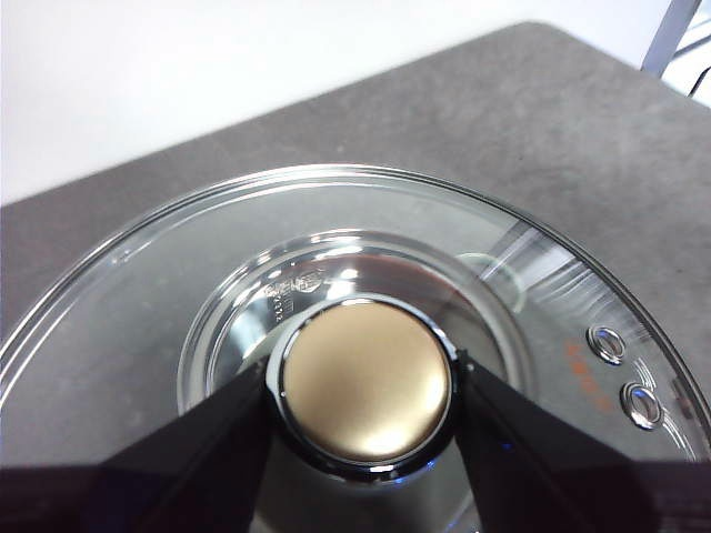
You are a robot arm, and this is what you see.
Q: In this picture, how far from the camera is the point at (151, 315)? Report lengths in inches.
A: I'd estimate 7.0 in.
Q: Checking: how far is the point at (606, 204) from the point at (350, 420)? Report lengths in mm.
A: Around 661 mm, point to point.
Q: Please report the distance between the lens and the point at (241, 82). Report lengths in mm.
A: Estimated at 718 mm.
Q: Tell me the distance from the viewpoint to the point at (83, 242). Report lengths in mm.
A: That's 598 mm.
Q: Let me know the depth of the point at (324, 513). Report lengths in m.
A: The camera is 0.118 m from the point at (324, 513).
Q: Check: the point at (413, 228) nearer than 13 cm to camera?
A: nope
